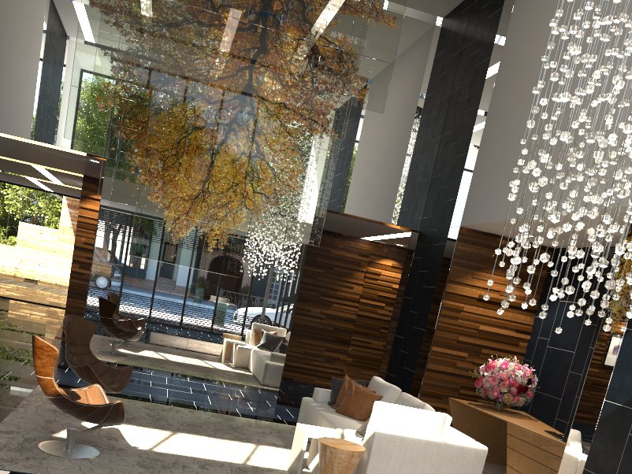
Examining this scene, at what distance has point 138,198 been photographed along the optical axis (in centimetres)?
834

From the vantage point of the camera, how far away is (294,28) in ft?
28.9

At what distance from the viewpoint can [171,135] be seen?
846 centimetres

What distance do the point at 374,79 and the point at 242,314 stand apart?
11.0 ft

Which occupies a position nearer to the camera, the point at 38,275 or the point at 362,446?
the point at 362,446

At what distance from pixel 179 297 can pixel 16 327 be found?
464 cm

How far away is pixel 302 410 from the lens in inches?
311

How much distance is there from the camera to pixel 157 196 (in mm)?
8388

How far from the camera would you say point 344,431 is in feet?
21.0

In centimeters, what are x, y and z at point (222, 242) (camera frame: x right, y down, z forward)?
(-114, 6, 854)

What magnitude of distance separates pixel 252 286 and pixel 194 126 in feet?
7.30

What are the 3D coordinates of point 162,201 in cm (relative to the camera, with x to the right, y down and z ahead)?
(-182, -40, 840)

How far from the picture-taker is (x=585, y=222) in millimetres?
6788

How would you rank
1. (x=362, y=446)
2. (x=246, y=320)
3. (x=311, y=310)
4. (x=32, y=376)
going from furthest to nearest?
(x=311, y=310) > (x=246, y=320) > (x=32, y=376) > (x=362, y=446)

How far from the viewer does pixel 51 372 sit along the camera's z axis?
5026 millimetres

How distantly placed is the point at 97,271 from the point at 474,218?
483 cm

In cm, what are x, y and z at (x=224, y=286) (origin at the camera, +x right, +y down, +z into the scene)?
(-125, 65, 943)

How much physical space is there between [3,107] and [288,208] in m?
3.72

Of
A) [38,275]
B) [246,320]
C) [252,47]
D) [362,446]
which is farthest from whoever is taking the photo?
[38,275]

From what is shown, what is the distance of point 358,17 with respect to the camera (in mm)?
8999

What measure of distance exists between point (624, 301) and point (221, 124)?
506 centimetres

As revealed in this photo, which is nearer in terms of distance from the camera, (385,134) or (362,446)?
(362,446)
